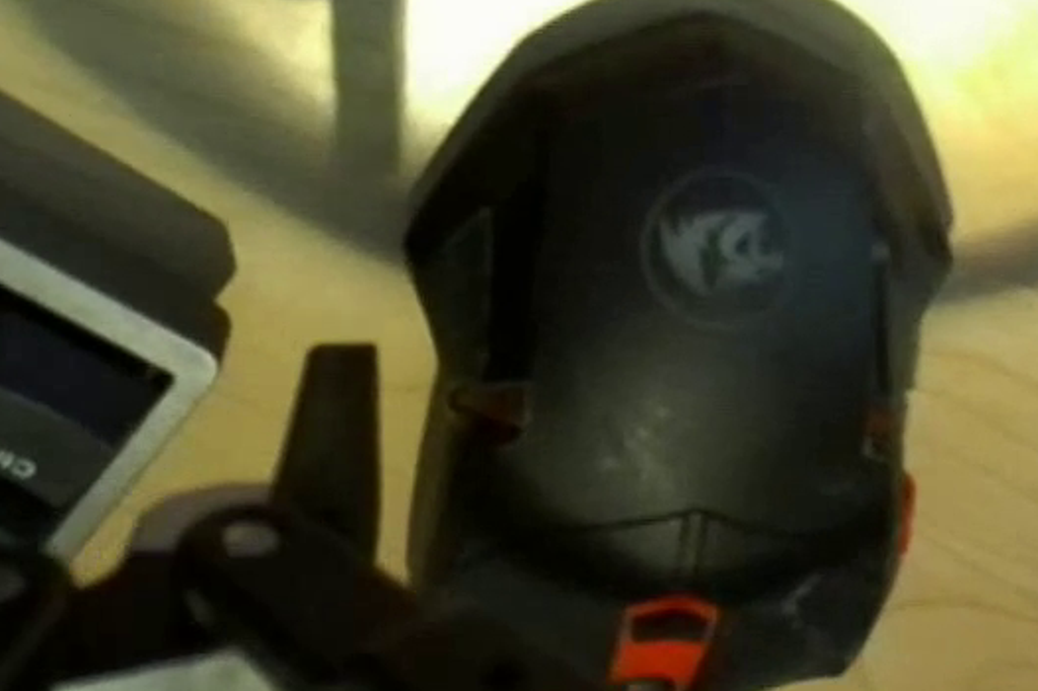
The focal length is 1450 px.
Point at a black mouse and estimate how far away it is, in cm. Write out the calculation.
Location: (681, 214)
Opposite edges: (430, 326), (907, 394)
Apparent span = √((907 − 430)² + (394 − 326)²) = 482 px
Real span ≈ 5.8 cm
Depth = focal length × real span ÷ apparent span = 1450 × 5.8 ÷ 482 = 17.4 cm
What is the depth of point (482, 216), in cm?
17.3
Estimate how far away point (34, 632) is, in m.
0.101
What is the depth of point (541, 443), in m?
0.166
